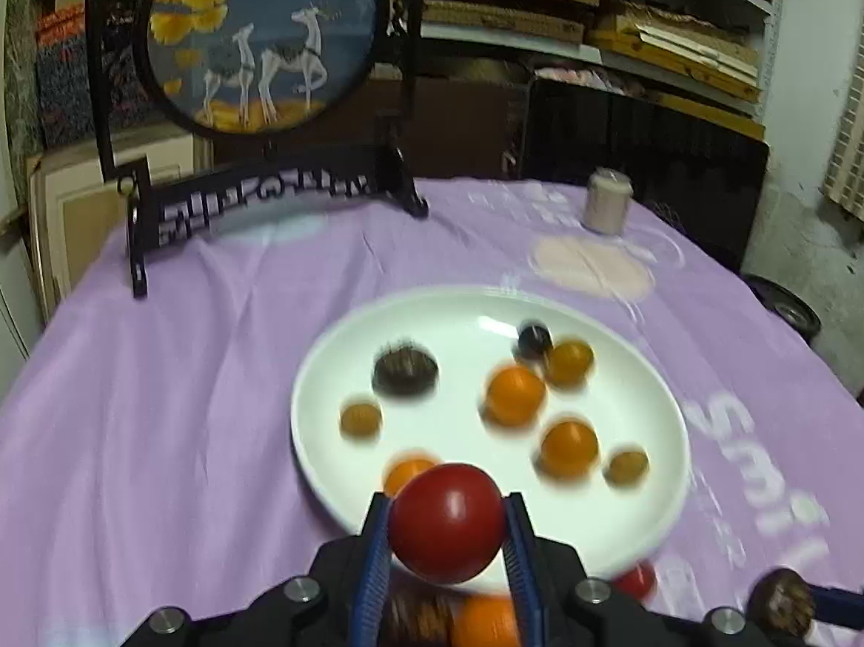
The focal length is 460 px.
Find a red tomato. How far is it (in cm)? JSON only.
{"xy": [446, 522], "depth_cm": 10.3}
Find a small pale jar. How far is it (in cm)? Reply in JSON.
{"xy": [605, 200], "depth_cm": 57.5}
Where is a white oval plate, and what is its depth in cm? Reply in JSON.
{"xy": [326, 385], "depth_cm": 28.9}
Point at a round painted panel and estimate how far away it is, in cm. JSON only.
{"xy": [263, 30], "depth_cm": 35.3}
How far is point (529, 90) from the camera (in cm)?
102.3
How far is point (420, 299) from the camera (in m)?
0.357
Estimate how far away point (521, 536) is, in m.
0.097
